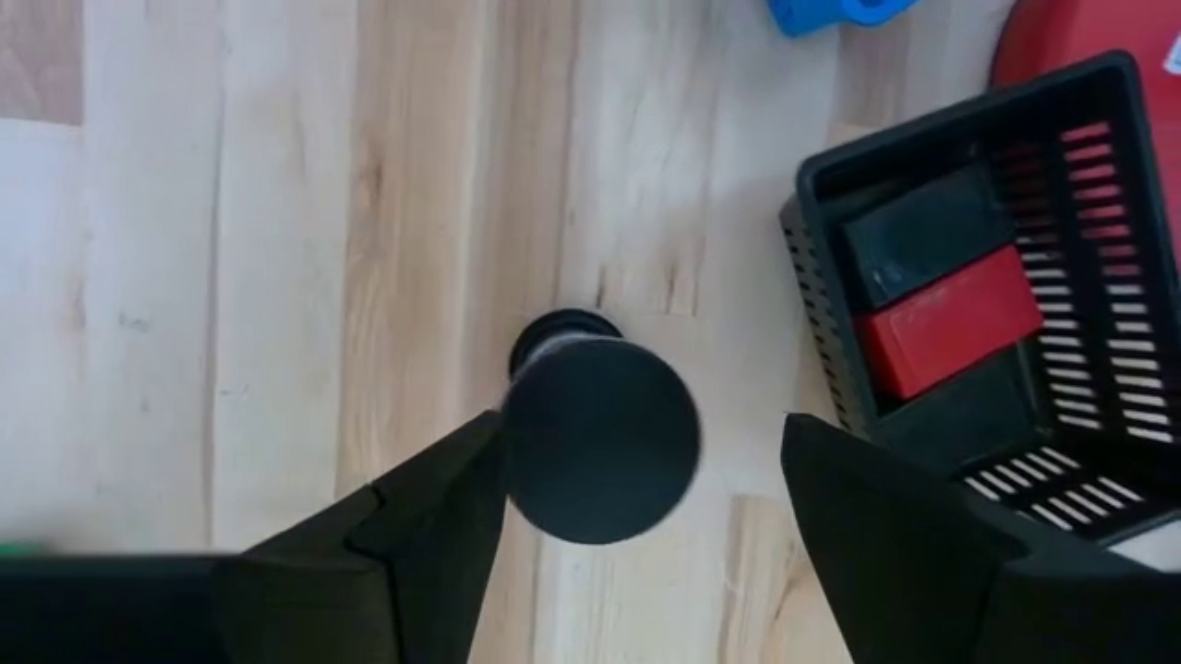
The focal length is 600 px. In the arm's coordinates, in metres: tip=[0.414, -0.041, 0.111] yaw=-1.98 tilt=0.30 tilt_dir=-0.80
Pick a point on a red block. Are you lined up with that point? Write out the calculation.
Red block: pixel (969, 314)
Going straight down, the gripper lands at: (629, 413)
Gap right in the image ~ 0.144 m
Gap up in the image ~ 0.018 m
Image right, in the arm's axes = (cos(yaw), sin(yaw)) = (cos(-1.98), sin(-1.98)) = (-0.398, -0.917)
Image up, in the arm's axes = (-sin(yaw), cos(yaw)) = (0.917, -0.398)
Move = gap right * image right + gap up * image up = 0.144 * (-0.398, -0.917) + 0.018 * (0.917, -0.398) = (-0.041, -0.139) m
Target = tip + move = (0.414, -0.041) + (-0.041, -0.139) = (0.373, -0.180) m
Length of the move = sqrt((-0.041)**2 + (-0.139)**2) = 0.145 m
Lined up (within 0.02 m)? 0.145 >= 0.02, so no
